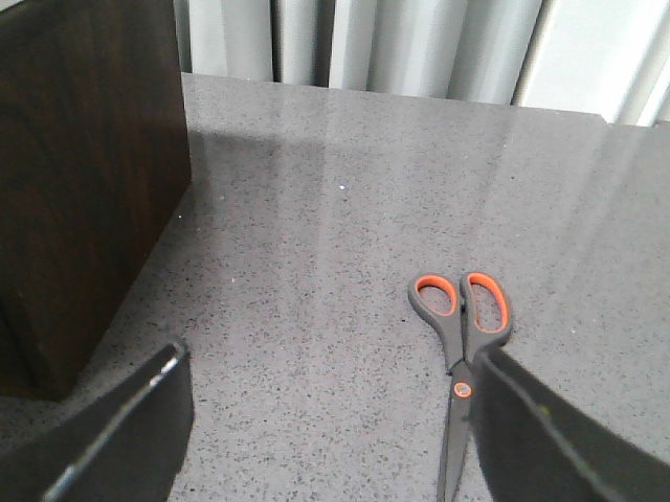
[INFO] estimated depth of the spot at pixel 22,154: 23.5 cm
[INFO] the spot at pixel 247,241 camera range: 43.7 cm
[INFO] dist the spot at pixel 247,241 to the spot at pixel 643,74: 53.9 cm
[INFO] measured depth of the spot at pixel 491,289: 40.7 cm
